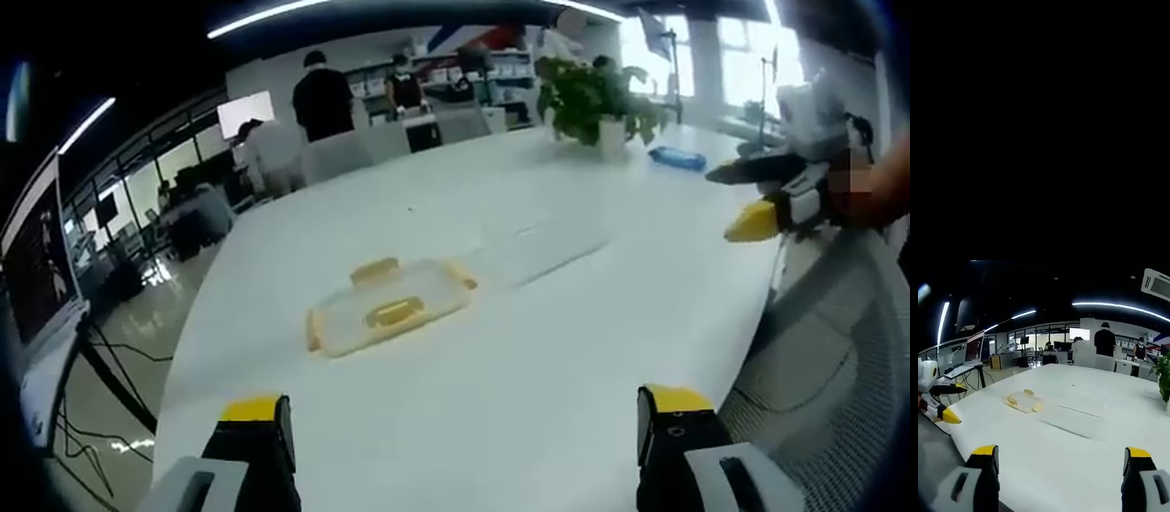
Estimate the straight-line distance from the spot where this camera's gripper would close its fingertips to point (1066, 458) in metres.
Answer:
0.122

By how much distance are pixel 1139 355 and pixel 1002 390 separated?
4175 mm

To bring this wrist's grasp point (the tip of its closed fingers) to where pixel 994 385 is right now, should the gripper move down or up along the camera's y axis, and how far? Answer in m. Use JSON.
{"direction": "up", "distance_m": 0.073}

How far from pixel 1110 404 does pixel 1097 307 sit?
466.7cm

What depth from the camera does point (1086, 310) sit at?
375.7cm

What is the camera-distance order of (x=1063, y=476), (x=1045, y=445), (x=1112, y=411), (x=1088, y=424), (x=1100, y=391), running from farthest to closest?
1. (x=1100, y=391)
2. (x=1112, y=411)
3. (x=1088, y=424)
4. (x=1045, y=445)
5. (x=1063, y=476)

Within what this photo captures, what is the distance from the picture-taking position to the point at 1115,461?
0.162 m

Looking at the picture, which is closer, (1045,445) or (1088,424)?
(1045,445)

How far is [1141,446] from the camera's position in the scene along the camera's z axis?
17.3 centimetres

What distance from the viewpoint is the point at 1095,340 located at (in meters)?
2.098

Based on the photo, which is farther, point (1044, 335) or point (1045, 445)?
point (1044, 335)

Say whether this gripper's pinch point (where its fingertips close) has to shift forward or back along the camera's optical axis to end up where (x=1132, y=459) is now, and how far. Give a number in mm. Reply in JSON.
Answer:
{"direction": "back", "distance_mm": 66}

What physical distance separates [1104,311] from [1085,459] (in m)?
5.164

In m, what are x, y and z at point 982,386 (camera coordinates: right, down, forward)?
(-0.563, -0.009, 0.895)

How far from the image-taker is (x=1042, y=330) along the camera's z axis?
5.357 m

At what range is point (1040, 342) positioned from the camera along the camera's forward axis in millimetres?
5594

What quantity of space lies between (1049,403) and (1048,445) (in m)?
0.210

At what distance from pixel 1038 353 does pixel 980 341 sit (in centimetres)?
505.9

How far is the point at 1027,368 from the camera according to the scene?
15.286ft

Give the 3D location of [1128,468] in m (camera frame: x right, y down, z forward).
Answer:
(0.063, 0.063, 0.048)

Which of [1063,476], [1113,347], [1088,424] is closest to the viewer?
[1063,476]

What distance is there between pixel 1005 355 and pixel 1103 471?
17.735 ft

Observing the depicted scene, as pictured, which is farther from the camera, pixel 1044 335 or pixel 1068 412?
pixel 1044 335

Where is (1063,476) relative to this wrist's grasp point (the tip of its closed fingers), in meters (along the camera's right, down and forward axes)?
(0.001, 0.107, 0.038)

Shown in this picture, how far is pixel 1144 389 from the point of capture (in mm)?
520

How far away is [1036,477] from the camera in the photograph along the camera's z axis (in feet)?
0.527

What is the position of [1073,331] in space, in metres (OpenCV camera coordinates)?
(0.751, -1.500, 2.680)
